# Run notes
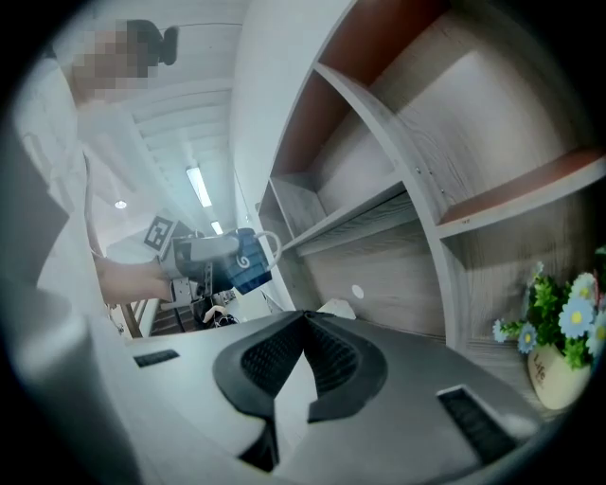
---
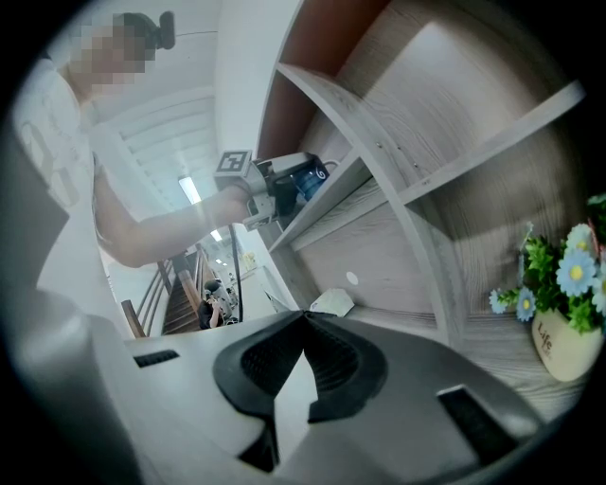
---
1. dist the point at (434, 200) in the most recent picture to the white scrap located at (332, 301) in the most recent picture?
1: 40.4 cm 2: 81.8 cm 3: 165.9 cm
1: 40.4 cm
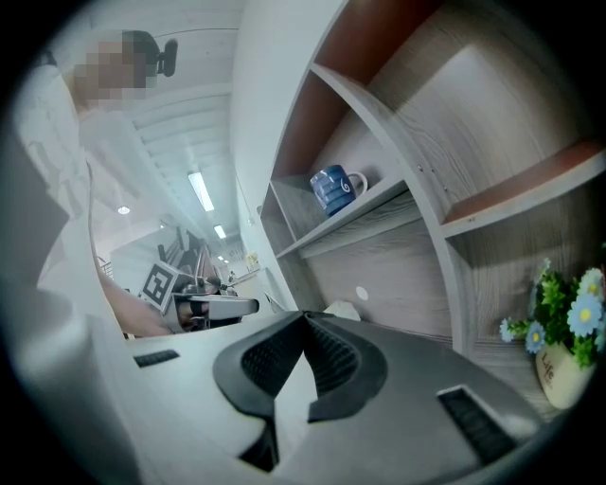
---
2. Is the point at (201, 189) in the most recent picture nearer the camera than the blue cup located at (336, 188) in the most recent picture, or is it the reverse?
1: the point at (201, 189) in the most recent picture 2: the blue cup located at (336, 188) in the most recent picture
2: the blue cup located at (336, 188) in the most recent picture
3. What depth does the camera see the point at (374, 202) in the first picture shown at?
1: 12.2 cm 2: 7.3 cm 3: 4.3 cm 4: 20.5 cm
4: 20.5 cm
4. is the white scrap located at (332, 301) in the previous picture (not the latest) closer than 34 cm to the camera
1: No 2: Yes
1: No
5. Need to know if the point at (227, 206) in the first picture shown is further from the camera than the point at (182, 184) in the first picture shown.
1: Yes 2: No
1: Yes
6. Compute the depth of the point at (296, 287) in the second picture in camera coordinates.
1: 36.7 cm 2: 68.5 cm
2: 68.5 cm
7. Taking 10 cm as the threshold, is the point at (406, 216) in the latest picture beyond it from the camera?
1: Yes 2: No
1: Yes
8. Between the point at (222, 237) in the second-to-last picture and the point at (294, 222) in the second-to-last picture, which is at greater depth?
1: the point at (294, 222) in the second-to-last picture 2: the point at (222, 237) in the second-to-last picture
2: the point at (222, 237) in the second-to-last picture
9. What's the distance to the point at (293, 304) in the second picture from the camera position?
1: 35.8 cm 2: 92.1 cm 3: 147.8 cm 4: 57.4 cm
3: 147.8 cm
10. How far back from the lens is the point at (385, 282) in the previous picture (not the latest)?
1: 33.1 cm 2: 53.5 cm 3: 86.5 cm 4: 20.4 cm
1: 33.1 cm
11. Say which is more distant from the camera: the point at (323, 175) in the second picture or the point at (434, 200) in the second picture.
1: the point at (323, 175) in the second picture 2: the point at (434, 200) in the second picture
1: the point at (323, 175) in the second picture
